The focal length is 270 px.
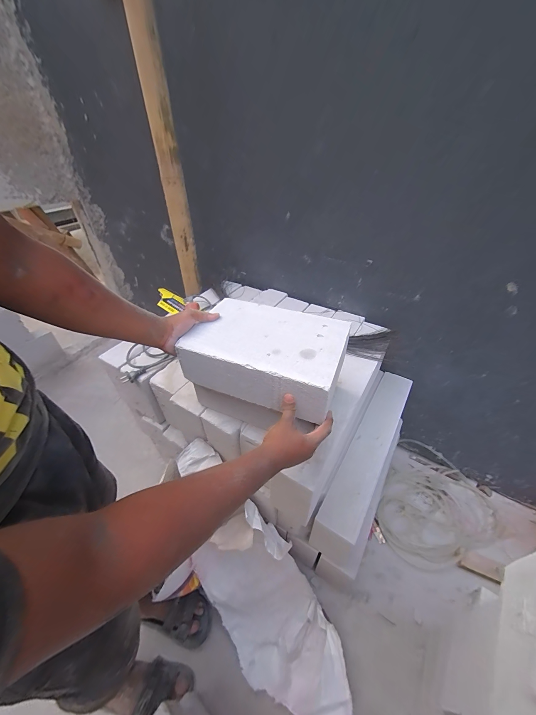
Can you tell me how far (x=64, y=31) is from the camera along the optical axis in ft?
3.04

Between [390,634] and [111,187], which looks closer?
[390,634]

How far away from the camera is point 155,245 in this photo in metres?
1.36

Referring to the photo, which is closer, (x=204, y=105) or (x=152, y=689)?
(x=152, y=689)

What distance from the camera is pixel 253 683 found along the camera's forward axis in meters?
0.69

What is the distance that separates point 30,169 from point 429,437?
210.9 centimetres

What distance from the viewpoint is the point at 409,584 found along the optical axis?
2.784 feet

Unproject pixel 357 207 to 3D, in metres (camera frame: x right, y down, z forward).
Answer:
(0.229, -0.385, 0.695)

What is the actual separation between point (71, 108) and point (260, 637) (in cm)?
200.9

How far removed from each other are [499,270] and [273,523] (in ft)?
2.89

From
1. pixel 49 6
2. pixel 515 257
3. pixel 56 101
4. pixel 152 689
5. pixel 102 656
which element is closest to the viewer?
pixel 102 656

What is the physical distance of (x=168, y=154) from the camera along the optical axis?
83.8 cm

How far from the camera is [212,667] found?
752mm

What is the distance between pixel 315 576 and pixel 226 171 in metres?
1.41

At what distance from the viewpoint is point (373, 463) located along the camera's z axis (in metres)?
0.74

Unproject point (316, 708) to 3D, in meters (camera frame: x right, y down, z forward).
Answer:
(0.114, 0.822, 0.632)

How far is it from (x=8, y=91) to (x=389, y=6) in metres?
1.49

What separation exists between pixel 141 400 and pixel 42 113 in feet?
4.64

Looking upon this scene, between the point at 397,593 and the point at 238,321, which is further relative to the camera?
the point at 397,593

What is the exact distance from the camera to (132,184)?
118.9cm

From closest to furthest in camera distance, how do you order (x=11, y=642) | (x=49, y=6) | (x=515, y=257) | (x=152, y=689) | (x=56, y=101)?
(x=11, y=642)
(x=515, y=257)
(x=152, y=689)
(x=49, y=6)
(x=56, y=101)

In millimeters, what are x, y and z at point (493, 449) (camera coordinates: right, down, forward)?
(779, 319, 931)

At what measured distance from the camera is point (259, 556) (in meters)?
0.76
